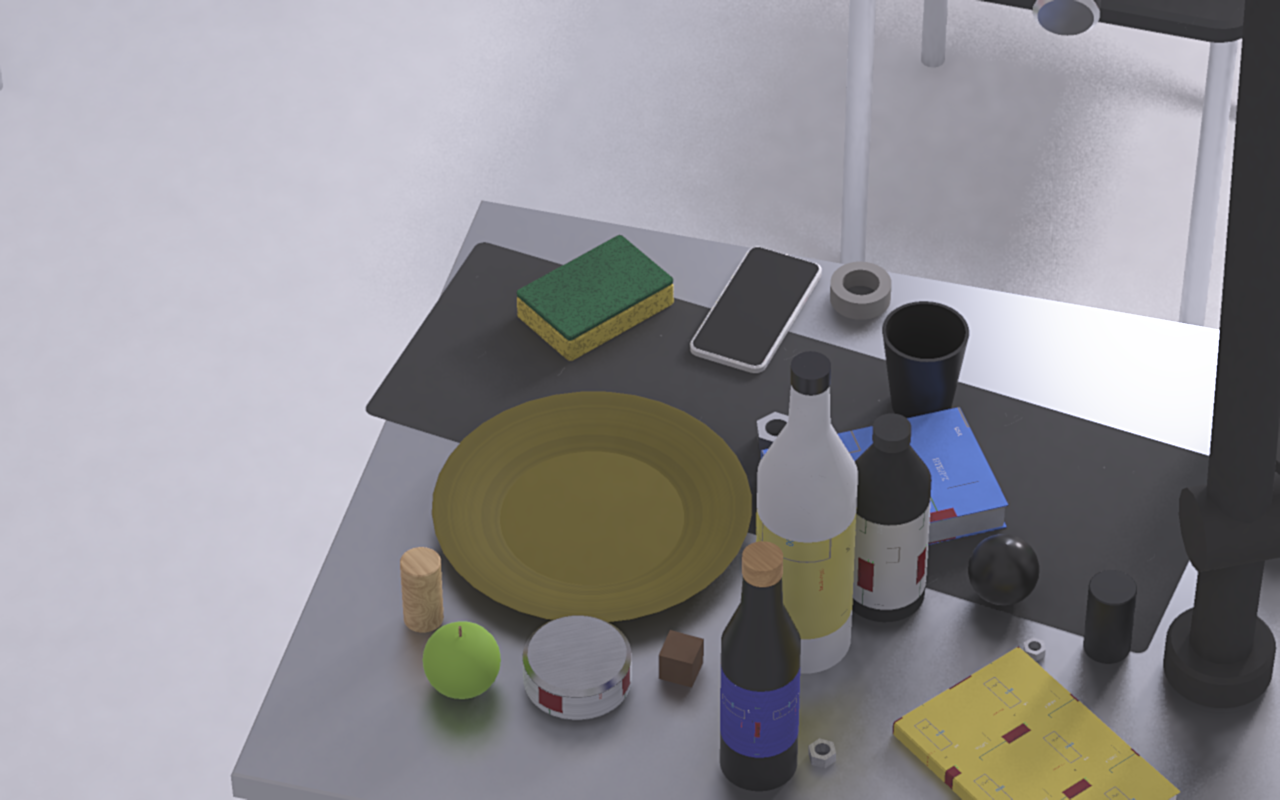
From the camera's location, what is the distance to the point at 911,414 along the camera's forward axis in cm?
354.4

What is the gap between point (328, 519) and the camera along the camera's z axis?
14.752 ft

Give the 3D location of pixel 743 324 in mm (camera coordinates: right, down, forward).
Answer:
(88, -64, 3628)

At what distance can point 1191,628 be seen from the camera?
10.900ft

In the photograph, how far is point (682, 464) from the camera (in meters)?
3.510

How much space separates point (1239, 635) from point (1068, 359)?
391 mm

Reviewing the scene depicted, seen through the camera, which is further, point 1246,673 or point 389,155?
point 389,155

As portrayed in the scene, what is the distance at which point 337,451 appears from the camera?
456.7 cm

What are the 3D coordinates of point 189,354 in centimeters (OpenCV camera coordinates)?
(-49.1, -5.0, 467.4)

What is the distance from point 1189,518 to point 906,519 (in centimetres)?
22.3

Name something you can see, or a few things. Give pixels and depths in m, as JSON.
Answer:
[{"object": "phone", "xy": [756, 309], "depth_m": 3.641}, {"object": "nut", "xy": [822, 747], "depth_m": 3.300}]

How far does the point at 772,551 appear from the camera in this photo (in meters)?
3.137

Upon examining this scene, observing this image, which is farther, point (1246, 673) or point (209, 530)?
point (209, 530)

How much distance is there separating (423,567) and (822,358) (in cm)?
38.6

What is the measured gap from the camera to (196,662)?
4.355m

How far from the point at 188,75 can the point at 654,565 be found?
1.735 meters

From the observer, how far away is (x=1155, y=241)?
4792 mm
